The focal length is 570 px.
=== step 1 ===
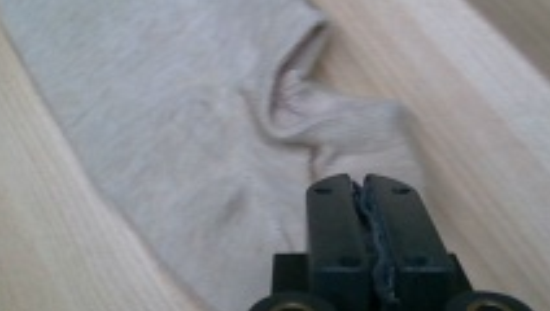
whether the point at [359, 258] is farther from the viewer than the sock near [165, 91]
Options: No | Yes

No

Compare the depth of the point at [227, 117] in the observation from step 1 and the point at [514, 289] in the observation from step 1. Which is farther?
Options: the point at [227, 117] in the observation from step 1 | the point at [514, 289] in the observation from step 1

the point at [227, 117] in the observation from step 1

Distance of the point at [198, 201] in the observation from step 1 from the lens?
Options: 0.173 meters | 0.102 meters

0.173 meters

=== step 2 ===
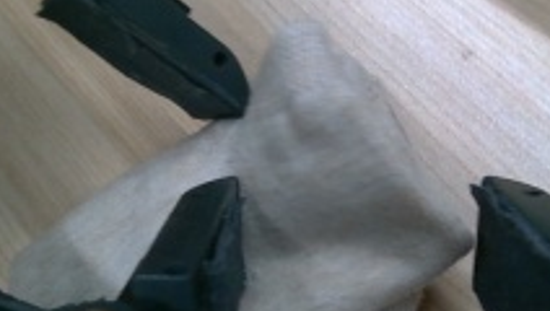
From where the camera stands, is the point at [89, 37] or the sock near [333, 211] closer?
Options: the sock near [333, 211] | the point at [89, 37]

the sock near [333, 211]

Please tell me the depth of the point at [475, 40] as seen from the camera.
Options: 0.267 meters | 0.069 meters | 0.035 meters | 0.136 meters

0.136 meters

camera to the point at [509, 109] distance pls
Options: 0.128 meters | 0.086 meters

0.128 meters

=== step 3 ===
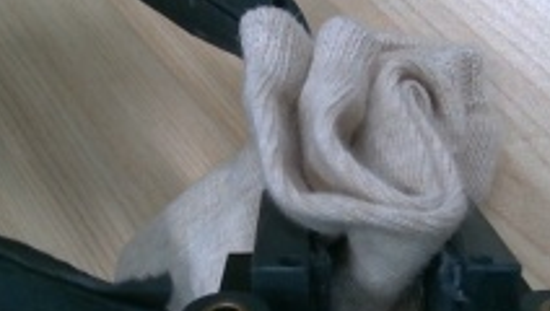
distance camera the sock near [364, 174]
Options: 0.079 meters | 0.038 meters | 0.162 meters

0.079 meters

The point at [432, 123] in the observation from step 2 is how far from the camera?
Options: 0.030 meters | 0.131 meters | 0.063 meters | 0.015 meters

0.131 meters

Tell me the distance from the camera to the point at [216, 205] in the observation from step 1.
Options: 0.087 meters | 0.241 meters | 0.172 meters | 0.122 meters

0.172 meters

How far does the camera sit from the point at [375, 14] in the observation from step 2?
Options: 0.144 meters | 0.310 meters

0.144 meters

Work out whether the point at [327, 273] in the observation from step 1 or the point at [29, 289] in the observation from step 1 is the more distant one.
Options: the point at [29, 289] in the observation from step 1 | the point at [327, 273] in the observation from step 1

the point at [29, 289] in the observation from step 1

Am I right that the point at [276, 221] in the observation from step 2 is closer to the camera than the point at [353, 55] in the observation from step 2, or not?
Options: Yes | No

Yes

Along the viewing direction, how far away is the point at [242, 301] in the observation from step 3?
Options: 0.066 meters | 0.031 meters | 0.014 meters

0.066 meters

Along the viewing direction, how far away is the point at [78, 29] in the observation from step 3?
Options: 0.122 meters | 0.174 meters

0.174 meters

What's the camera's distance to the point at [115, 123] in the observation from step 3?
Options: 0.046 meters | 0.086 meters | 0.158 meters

0.158 meters

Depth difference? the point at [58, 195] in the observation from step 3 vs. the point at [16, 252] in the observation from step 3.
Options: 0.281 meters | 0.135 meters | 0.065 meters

0.065 meters

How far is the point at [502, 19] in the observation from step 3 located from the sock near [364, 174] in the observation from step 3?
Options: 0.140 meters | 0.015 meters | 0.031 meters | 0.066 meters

0.066 meters

